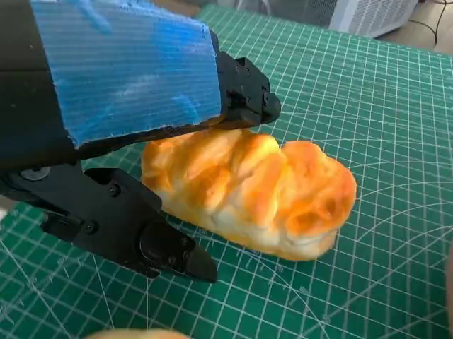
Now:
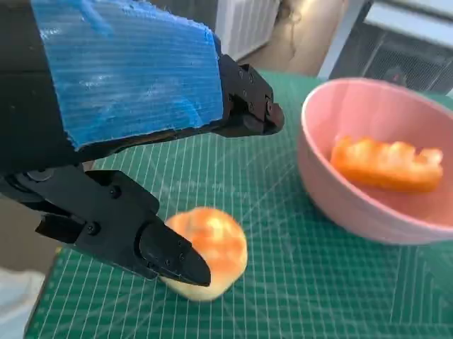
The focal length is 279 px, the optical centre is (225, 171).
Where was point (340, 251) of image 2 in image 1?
out of view
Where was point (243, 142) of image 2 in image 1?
hidden
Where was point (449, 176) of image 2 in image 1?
out of view
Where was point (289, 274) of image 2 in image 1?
out of view
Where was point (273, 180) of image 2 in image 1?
[374, 273]
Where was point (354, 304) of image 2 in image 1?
out of view
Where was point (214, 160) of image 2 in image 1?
hidden
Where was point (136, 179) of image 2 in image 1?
hidden
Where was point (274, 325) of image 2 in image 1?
out of view
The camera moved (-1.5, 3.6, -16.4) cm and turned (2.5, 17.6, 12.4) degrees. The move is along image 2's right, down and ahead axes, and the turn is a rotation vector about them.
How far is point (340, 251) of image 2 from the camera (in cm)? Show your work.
Match in image 1: out of view, so can't triangulate
Depth by eye ≈ 27.7 cm
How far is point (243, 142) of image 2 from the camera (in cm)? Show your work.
Match in image 1: hidden, so can't triangulate
Depth by eye ≈ 35.6 cm
